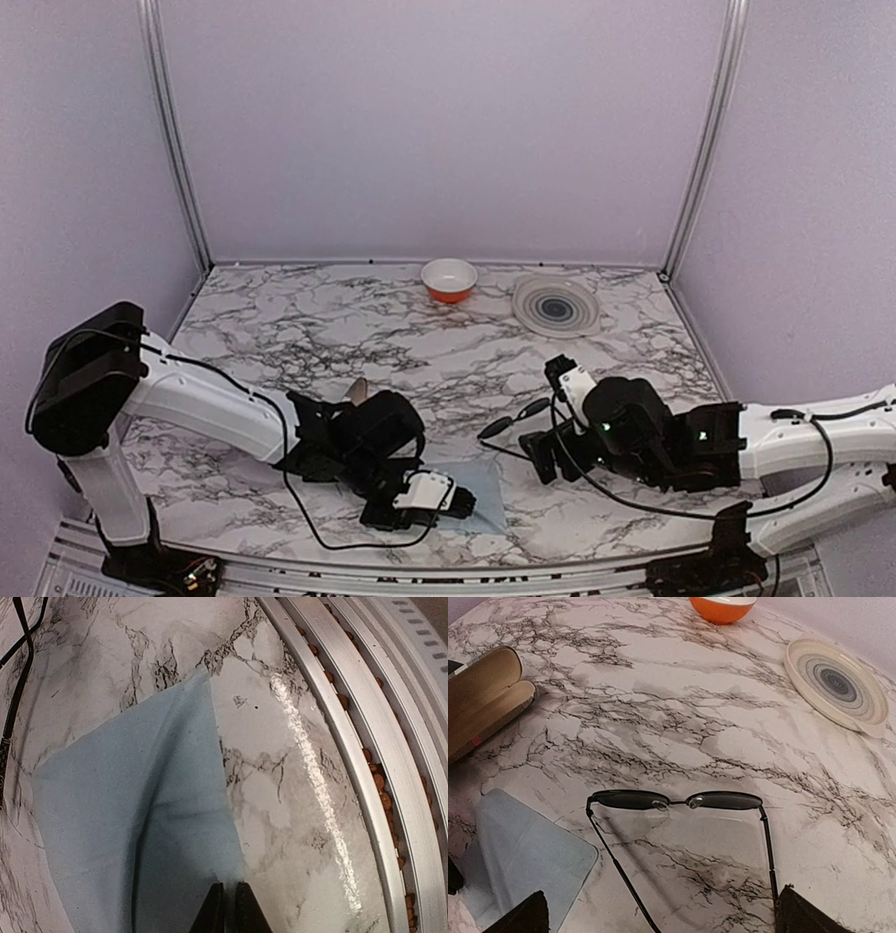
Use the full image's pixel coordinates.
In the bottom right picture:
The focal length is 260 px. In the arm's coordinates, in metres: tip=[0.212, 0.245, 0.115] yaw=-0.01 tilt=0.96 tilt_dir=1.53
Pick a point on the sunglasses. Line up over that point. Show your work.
Sunglasses: at (720, 801)
Where the gripper would land: (657, 911)
Error right in the image ≈ 0.048 m
Error up in the image ≈ 0.079 m
Image right, in the arm's axes = (cos(yaw), sin(yaw)) = (cos(-0.01), sin(-0.01)) = (1.000, -0.010)
Image up, in the arm's axes = (-sin(yaw), cos(yaw)) = (0.010, 1.000)
Move = error right × image right + error up × image up = 0.048 × (1.000, -0.010) + 0.079 × (0.010, 1.000) = (0.049, 0.079) m
New position = tip + move = (0.212, 0.245) + (0.049, 0.079) = (0.261, 0.324) m
Length of the move = √(0.049² + 0.079²) = 0.093 m
Lined up already (within 0.02 m)? 0.093 ≥ 0.02, so no
